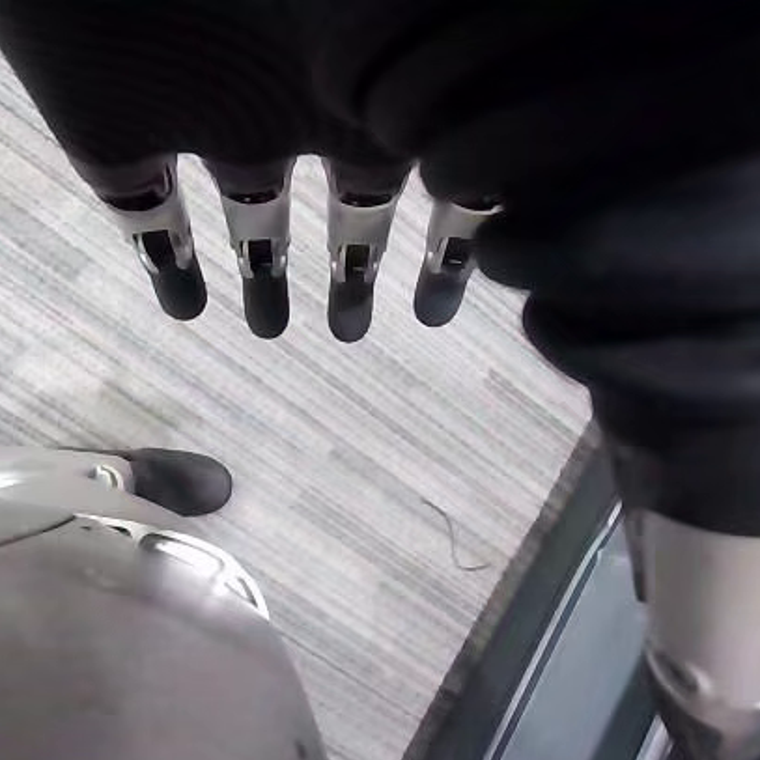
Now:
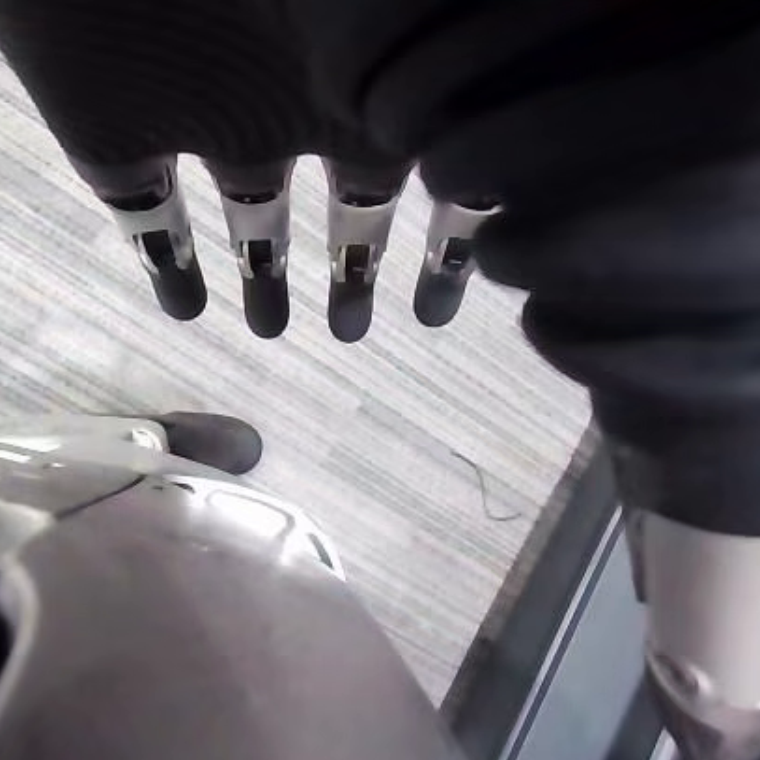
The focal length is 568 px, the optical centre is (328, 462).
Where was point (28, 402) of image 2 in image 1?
[0, 432]
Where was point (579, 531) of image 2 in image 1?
[545, 585]
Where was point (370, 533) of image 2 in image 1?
[337, 577]
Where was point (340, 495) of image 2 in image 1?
[309, 538]
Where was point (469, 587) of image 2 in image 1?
[435, 636]
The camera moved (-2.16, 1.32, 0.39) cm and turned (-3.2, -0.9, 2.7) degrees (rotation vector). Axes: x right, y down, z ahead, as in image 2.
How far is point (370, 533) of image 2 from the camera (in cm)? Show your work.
In image 1: (337, 577)
Lens distortion: small
Corrected for the turn = (337, 577) rotated by (3.2, 0.9, -2.7) degrees = (350, 544)
Parallax in x = 350 - 370 = -20 px
Pixels from centre = 350 - 328 = 22 px
Depth = (focal length * move right - pixels from centre * move ahead) / parallax = (568 * (-2.16) - 22 * 0.39) / (-20) = (-1226.88 - 8.58) / (-20) = -1235.46 / (-20) = 61.8 cm
